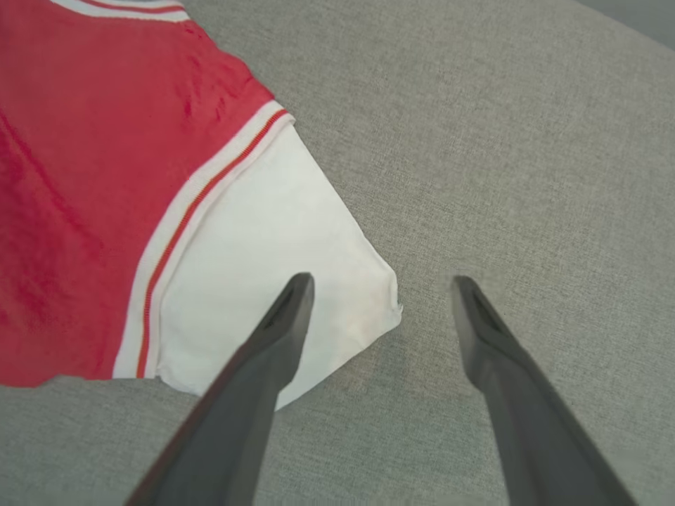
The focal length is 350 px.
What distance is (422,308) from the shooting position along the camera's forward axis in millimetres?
189

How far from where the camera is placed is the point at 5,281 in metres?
0.176

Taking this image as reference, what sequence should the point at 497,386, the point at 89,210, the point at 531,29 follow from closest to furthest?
the point at 497,386, the point at 89,210, the point at 531,29

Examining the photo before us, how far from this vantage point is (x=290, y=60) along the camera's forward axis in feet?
0.663

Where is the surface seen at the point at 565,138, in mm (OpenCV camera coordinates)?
(145, -73, 206)

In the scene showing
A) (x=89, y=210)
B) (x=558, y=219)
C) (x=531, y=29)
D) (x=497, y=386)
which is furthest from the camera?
(x=531, y=29)

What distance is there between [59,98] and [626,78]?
35.1cm

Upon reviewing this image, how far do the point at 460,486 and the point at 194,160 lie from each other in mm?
227

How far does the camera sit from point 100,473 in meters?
0.184

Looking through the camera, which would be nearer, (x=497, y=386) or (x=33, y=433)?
(x=497, y=386)

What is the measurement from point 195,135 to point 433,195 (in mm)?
133

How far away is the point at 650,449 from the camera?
7.51 inches

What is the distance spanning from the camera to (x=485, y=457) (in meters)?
0.185

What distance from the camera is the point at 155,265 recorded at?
0.176 metres

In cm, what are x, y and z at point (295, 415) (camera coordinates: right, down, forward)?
(-2.2, 8.6, 18.4)

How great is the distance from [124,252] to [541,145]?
24.2 cm

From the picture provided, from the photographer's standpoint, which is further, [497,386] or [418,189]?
[418,189]

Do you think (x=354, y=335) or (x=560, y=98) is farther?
(x=560, y=98)

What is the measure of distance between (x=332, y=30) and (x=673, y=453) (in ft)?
1.116

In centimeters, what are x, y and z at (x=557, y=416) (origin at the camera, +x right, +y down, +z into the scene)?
(4.1, 3.0, 6.0)

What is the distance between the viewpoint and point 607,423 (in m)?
0.190

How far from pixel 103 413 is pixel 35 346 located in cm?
4.7

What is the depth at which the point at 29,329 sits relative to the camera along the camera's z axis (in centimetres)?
17.7
